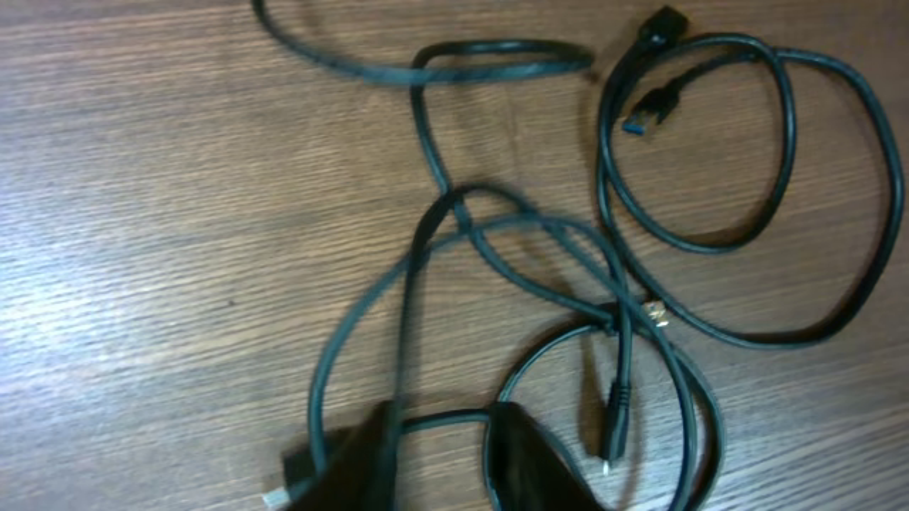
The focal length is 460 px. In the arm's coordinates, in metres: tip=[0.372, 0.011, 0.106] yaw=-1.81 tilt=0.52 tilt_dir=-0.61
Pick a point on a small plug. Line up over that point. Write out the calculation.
Small plug: at (651, 111)
Going straight down, the gripper lands at: (398, 342)
Gap right in the image ≈ 0.123 m
Gap up in the image ≈ 0.113 m
Image right, in the arm's axes = (cos(yaw), sin(yaw)) = (cos(-1.81), sin(-1.81)) = (-0.237, -0.972)
Image up, in the arm's axes = (-sin(yaw), cos(yaw)) = (0.972, -0.237)
Move = gap right × image right + gap up × image up = 0.123 × (-0.237, -0.972) + 0.113 × (0.972, -0.237) = (0.081, -0.146) m
New position = tip + move = (0.372, 0.011) + (0.081, -0.146) = (0.453, -0.135) m
Distance to move = √(0.081² + (-0.146)²) = 0.167 m
Lined up to begin with (within 0.02 m)? 0.167 ≥ 0.02, so no
